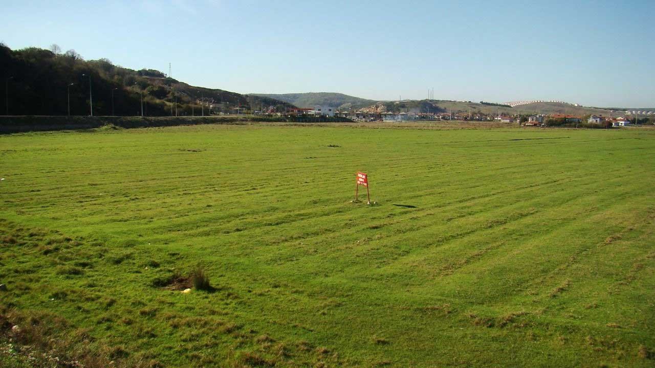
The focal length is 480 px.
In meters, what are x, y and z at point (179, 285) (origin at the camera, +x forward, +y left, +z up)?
(10.41, 3.21, -2.21)

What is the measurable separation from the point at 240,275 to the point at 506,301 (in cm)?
574

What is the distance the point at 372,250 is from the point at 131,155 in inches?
1138

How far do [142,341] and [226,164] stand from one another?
25222 mm

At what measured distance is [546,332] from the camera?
8477 mm

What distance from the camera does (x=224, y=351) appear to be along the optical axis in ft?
25.2

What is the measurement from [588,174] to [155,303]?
28.9 m

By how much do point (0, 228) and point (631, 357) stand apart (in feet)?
51.8

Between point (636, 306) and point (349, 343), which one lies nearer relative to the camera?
point (349, 343)

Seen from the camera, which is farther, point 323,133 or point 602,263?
point 323,133

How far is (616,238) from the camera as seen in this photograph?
14.6 m

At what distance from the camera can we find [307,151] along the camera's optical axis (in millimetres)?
43250

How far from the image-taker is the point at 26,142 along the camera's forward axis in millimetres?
47625

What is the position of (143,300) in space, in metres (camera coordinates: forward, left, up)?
(9.49, 3.64, -2.30)

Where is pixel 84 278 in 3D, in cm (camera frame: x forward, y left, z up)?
(1049, 531, -207)

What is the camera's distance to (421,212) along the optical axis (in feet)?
58.3

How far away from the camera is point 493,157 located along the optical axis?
4097cm

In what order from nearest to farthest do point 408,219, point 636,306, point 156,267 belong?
1. point 636,306
2. point 156,267
3. point 408,219

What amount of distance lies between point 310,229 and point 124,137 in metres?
48.9

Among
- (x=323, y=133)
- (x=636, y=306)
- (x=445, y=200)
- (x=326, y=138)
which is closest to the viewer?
(x=636, y=306)

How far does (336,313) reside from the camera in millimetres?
9086

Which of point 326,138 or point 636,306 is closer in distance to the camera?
point 636,306

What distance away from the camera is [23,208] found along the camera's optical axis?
17109 mm
